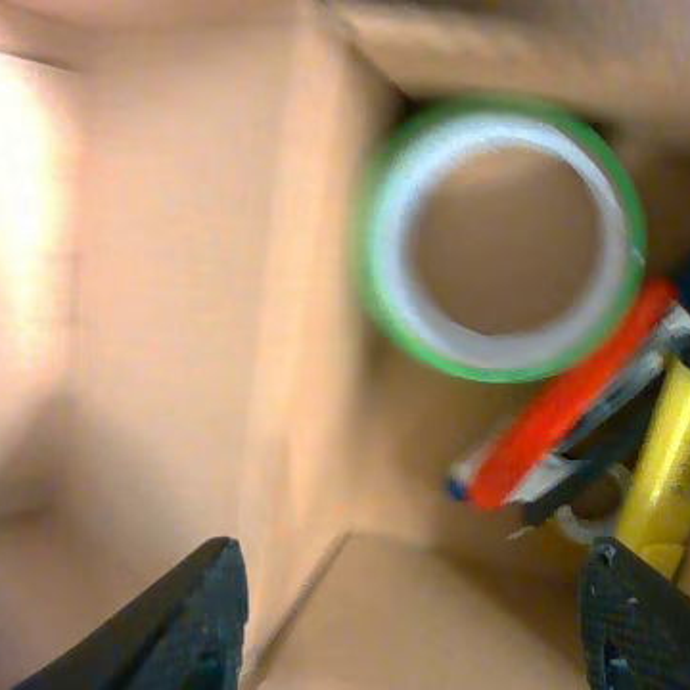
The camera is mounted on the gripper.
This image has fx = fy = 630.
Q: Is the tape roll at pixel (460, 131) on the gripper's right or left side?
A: Right for the tape roll at pixel (460, 131).
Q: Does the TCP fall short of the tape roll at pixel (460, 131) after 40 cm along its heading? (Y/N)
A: N.
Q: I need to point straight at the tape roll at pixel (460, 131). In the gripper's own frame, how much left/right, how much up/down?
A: Move the gripper 1.5 cm to the right and 4.4 cm up.
